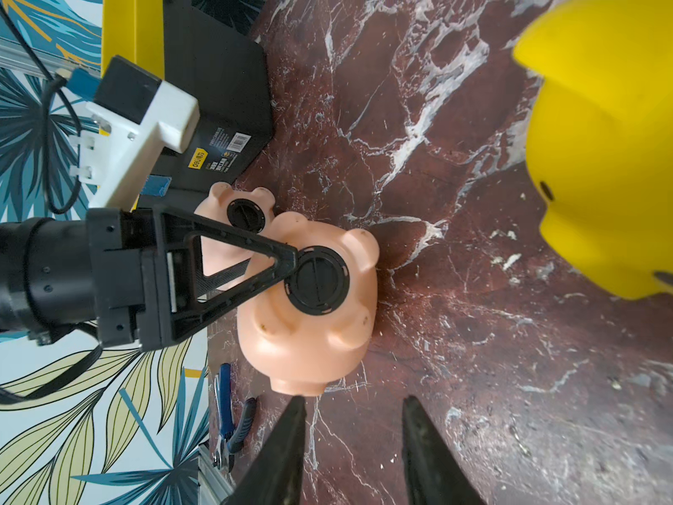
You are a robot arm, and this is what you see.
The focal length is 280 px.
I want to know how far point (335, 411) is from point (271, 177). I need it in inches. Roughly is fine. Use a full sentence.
The vector from point (335, 411) to point (271, 177) has a length of 11 in.
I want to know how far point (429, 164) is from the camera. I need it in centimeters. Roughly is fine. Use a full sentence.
Seen from the camera, point (429, 164) lies at a depth of 21 cm.
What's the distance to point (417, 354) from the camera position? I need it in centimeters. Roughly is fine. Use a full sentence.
The z-distance from the camera to point (417, 354) is 21 cm.
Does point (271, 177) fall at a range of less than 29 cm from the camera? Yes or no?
no
